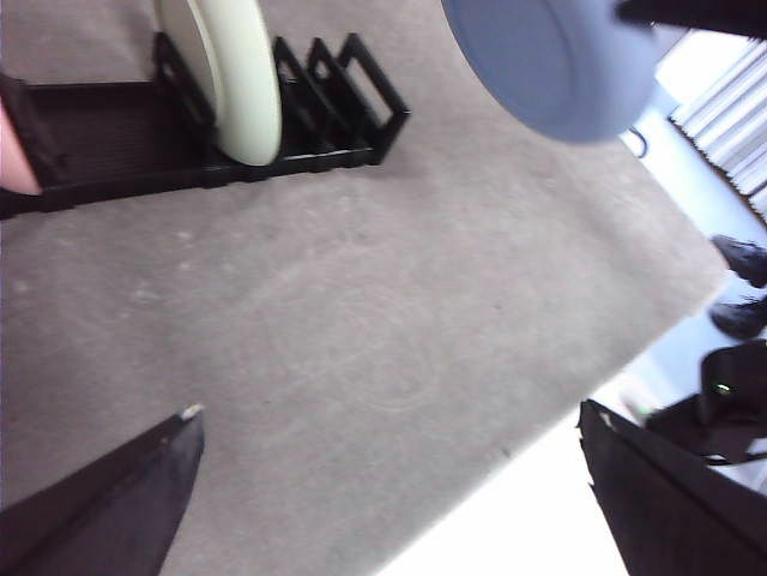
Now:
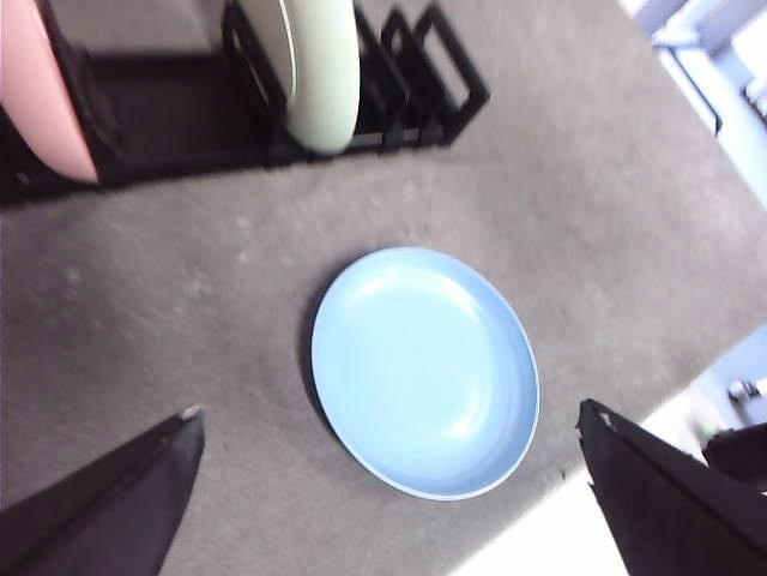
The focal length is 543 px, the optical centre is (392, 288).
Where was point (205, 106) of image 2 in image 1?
[144, 132]
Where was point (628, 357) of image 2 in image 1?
[562, 345]
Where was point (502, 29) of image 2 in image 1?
[426, 62]
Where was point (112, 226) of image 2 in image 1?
[55, 241]
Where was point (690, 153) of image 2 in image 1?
[608, 164]
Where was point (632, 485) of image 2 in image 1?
on the gripper
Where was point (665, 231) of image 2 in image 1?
[589, 232]
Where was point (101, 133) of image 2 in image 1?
[43, 157]
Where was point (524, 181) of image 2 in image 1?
[453, 193]
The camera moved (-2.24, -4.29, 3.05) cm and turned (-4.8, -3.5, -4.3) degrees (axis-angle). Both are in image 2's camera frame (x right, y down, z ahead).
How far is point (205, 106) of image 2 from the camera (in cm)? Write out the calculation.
Same point in image 1: (144, 132)
Lens distortion: small
Corrected for the turn = (144, 132) rotated by (4.8, 3.5, 4.3) degrees = (190, 69)
Parallax in y = 69 - 106 = -37 px
Pixels from centre = 69 - 288 = -219 px
Depth = (focal length * move down - pixels from centre * move ahead) / parallax = (543 * (-4.29) - (-219) * 3.05) / (-37) = (-2329.47 - (-667.95)) / (-37) = -1661.52 / (-37) = 44.9 cm
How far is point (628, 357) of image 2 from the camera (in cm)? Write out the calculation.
Same point in image 1: (562, 345)
Lens distortion: small
Corrected for the turn = (562, 345) rotated by (4.8, 3.5, 4.3) degrees = (595, 314)
Parallax in y = 314 - 357 = -43 px
Pixels from centre = 314 - 288 = 26 px
Depth = (focal length * move down - pixels from centre * move ahead) / parallax = (543 * (-4.29) - 26 * 3.05) / (-43) = (-2329.47 - 79.3) / (-43) = -2408.77 / (-43) = 56.0 cm
